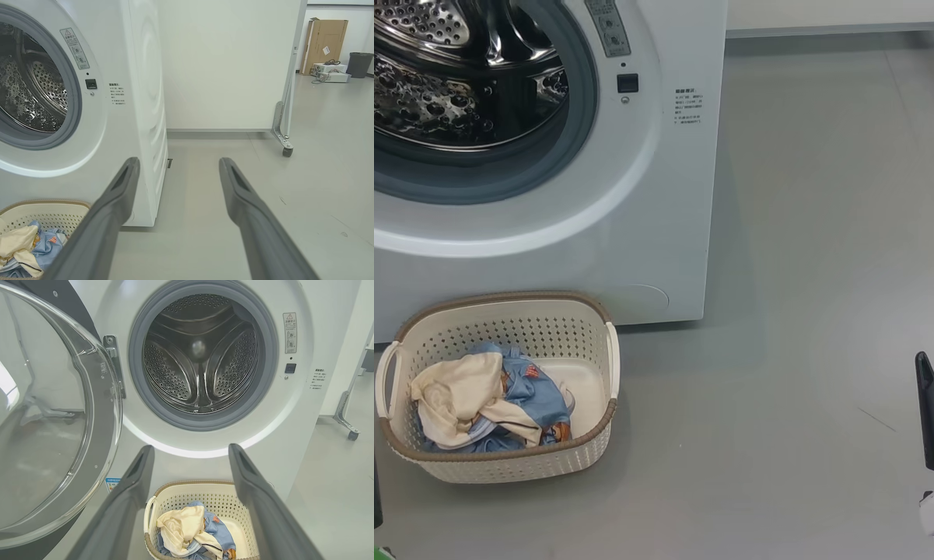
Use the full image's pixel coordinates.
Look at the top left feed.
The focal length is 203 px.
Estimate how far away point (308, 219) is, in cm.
64.9
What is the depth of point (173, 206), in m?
0.734
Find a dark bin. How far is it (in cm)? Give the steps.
Position in the image: (359, 64)
Edges: (348, 62), (369, 67)
Size in the image = √((369 − 348)² + (67 − 62)²) = 22 px
True size ≈ 23.1 cm
Distance from the camera = focal length × true size ÷ size in the image = 203 × 23.1 ÷ 22 = 213.2 cm
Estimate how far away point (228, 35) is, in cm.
86.9
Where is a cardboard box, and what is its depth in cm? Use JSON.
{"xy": [324, 44], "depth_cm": 238.7}
